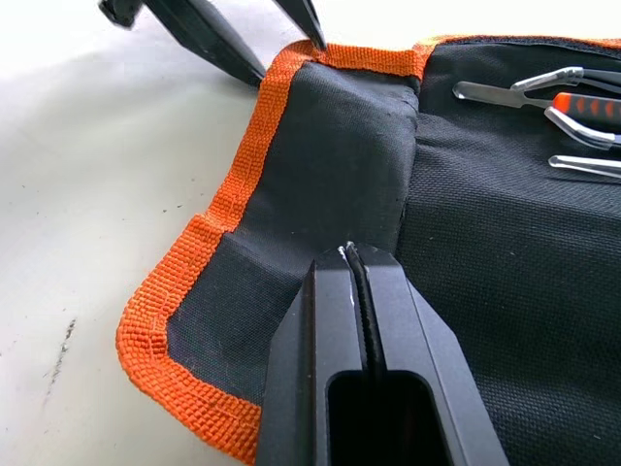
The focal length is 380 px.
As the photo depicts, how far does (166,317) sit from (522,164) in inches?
4.48

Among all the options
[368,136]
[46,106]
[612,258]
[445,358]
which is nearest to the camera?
[445,358]

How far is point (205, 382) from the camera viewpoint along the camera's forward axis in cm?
8.5

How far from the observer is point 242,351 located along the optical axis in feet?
0.291

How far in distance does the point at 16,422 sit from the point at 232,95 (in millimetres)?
130

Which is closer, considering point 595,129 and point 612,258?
point 612,258

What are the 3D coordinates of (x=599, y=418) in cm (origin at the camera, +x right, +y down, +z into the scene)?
(5.9, 3.8, 7.5)

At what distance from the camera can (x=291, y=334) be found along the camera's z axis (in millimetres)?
65

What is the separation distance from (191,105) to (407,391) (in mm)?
140

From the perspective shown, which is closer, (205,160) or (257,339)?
(257,339)

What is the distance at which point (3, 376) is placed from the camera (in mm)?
97

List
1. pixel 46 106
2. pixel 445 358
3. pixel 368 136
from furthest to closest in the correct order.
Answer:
pixel 46 106 > pixel 368 136 > pixel 445 358

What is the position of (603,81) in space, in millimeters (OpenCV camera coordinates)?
(104, -53, 132)

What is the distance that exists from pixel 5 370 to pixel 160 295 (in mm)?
45

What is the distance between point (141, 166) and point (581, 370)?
0.144m

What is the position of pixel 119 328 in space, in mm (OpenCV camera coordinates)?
(-47, 25, 93)

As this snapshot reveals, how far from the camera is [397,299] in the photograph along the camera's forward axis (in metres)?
0.070

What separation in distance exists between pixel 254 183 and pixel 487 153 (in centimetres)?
7.7

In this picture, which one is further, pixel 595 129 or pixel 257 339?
pixel 595 129

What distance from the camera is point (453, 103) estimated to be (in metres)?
0.140

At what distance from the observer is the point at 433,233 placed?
4.00 inches

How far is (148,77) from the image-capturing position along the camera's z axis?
0.553 feet

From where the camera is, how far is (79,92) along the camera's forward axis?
0.166 m
